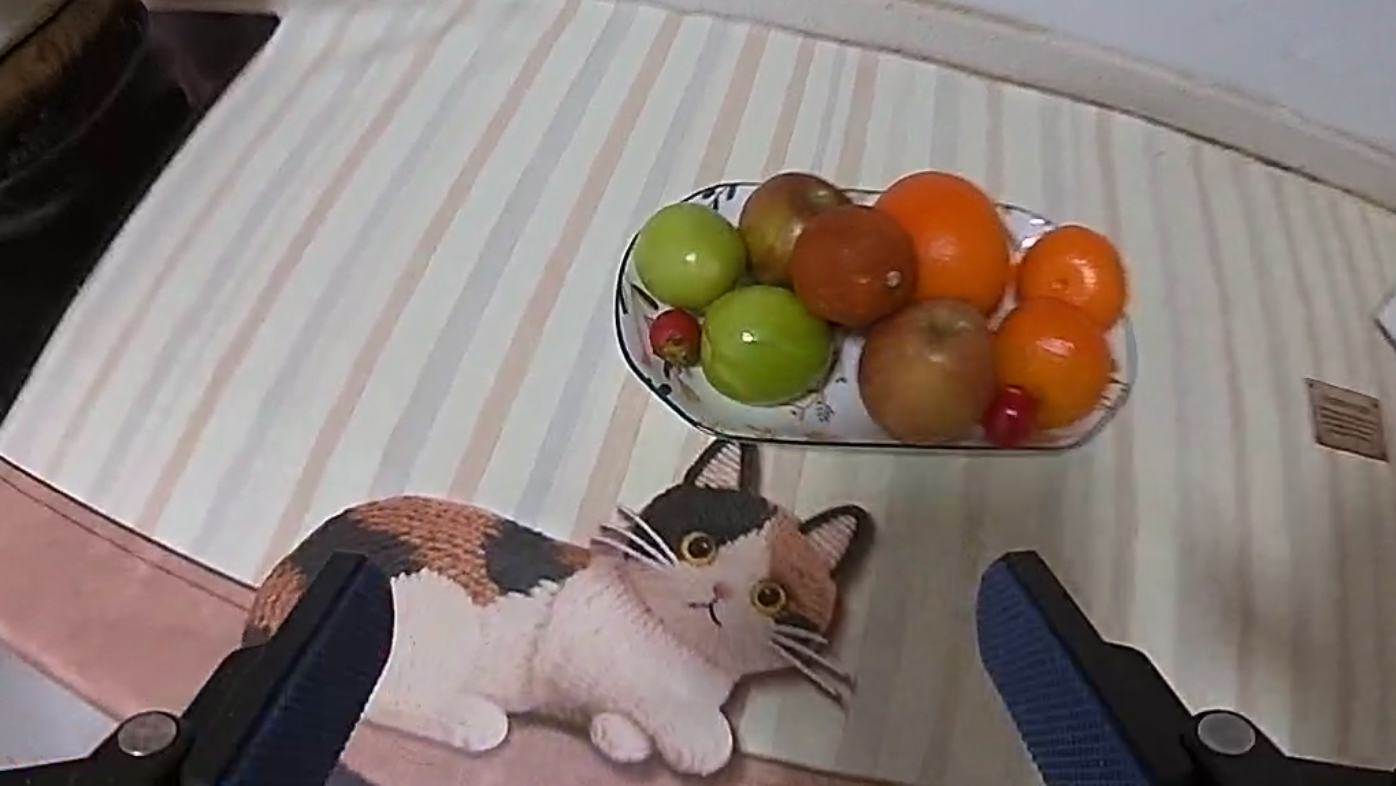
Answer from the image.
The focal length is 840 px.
To swap the brown fruit seen at [929, 358] and the printed cat, which way should someone at the camera slide the brown fruit seen at [929, 358], right or left?
left
If someone blew on the small red tomato seen at [1013, 414] from the side facing the middle of the photo, which way would it drift in the image, left or right?
right
To carry the printed cat over to the brown fruit seen at [929, 358], should the arm head toward the left side of the frame?
no
